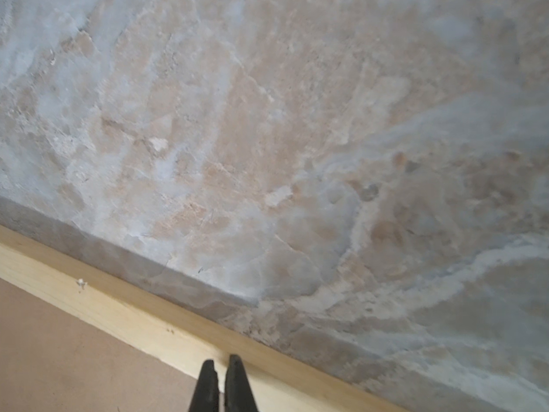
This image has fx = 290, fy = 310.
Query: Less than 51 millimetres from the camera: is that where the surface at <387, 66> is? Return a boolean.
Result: False
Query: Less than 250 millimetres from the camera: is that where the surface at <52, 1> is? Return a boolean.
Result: True
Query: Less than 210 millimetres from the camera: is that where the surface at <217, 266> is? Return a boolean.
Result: True
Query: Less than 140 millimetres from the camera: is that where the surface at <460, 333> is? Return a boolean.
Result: True
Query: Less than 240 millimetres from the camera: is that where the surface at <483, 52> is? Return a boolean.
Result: True
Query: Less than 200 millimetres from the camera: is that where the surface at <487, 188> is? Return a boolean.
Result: True
